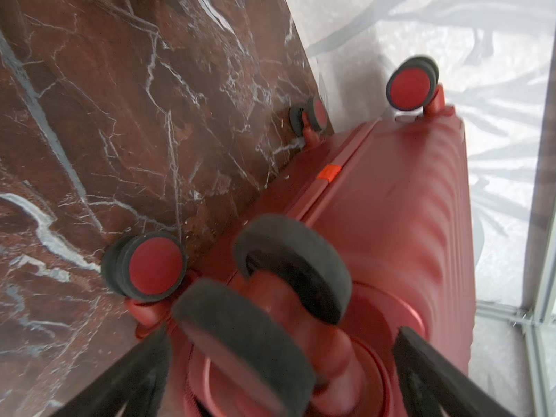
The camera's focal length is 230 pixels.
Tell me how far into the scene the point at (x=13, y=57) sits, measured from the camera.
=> 17.4 cm.
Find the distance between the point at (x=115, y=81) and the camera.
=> 22.1 cm.
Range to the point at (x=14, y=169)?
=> 17.3 cm.
